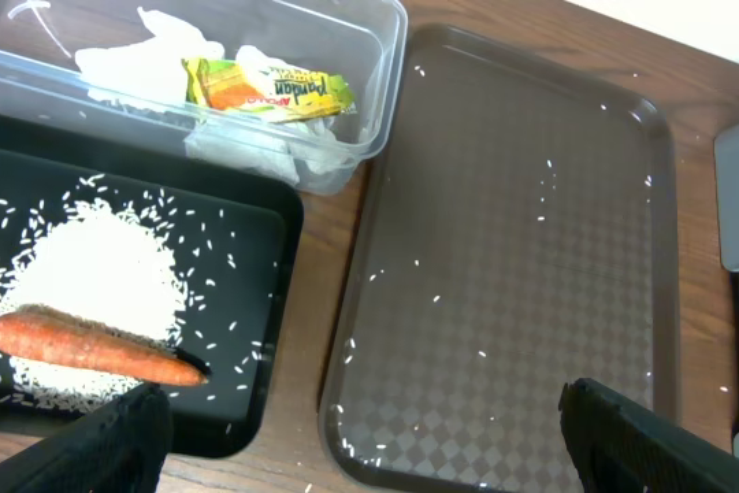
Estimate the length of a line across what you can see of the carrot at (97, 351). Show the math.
Actual size ≈ 2.4 cm
Opposite edges: (94, 369), (102, 331)
Size in pixels = √((102 - 94)² + (369 - 331)²) = 39 px
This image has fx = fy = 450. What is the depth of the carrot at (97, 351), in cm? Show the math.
Distance from the camera = focal length · actual size / size in pixels = 450 · 2.4 / 39 = 27.7 cm
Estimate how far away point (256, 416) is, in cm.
29.6
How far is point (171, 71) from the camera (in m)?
0.313
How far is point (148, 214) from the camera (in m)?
0.331
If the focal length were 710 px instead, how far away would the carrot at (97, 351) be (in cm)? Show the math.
Distance from the camera = focal length · actual size / size in pixels = 710 · 2.4 / 39 = 43.7 cm
